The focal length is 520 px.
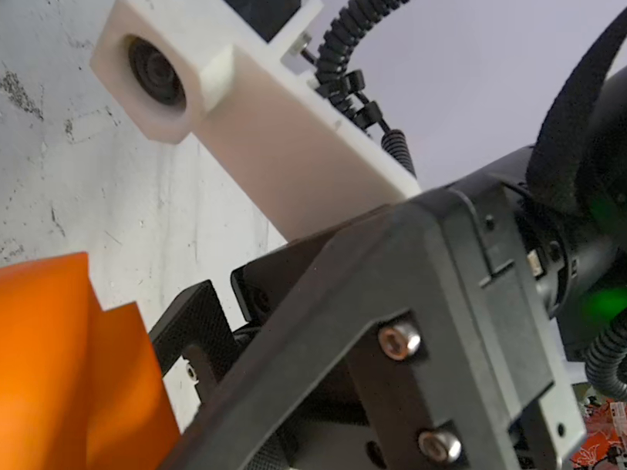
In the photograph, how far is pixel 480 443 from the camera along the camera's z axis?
0.101m

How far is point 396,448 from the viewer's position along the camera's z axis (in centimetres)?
10.7

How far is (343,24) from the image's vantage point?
0.130 metres

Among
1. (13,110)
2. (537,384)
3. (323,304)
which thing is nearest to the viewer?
(323,304)

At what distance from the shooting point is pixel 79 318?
9.4cm

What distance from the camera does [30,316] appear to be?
8.5 cm

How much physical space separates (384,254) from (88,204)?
23.8 cm

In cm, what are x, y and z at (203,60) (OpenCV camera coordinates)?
(-2.6, -3.7, 12.3)

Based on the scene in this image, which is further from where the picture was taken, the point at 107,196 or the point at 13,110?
the point at 107,196

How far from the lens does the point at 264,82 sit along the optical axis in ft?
0.420

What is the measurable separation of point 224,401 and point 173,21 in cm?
8.1

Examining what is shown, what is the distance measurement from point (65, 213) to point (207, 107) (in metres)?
0.177

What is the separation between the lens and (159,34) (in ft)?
0.398

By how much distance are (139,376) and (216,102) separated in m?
0.066

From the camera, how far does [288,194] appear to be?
5.55 inches

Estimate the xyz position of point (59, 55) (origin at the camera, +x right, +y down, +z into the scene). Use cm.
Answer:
(-15.0, -9.8, 30.2)

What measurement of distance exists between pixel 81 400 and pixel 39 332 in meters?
0.015

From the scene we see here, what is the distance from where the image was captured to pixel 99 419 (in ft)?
0.310

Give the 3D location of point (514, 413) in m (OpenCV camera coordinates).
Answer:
(0.038, 0.033, 0.107)

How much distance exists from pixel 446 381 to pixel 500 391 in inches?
0.49

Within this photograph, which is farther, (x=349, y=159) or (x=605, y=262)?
(x=605, y=262)

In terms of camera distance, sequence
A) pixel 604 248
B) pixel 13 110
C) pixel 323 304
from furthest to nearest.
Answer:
pixel 13 110
pixel 604 248
pixel 323 304

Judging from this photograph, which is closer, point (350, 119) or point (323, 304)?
point (323, 304)
